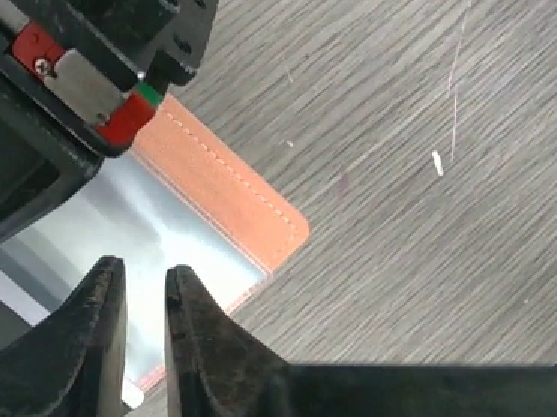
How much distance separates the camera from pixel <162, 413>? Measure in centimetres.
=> 19.4
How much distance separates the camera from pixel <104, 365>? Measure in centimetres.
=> 9.3
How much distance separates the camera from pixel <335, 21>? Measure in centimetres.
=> 19.9
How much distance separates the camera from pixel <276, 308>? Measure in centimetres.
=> 20.6
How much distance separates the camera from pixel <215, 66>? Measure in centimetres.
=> 18.4
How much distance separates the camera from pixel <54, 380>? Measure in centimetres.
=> 7.6
